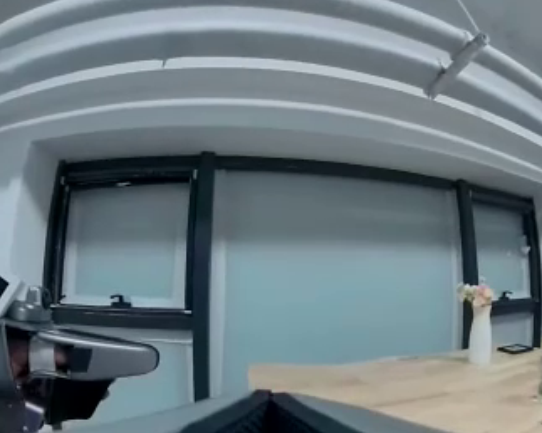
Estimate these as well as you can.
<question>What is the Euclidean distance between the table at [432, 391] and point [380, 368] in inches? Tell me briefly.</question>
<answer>approx 11.3 in</answer>
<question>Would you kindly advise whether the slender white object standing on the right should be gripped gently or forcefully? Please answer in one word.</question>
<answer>Gently</answer>
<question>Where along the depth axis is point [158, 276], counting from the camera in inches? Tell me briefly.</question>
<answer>Looks like 51.6 in.</answer>
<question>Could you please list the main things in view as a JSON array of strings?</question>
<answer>["table", "vase", "flowers", "windows", "pipes"]</answer>
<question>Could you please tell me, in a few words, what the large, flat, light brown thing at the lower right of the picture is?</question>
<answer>A wooden table</answer>
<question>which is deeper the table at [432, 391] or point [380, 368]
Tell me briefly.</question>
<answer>Point [380, 368], it's more distant.</answer>
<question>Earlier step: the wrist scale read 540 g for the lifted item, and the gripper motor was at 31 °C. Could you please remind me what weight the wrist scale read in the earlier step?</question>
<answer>The wrist scale read 540 g.</answer>
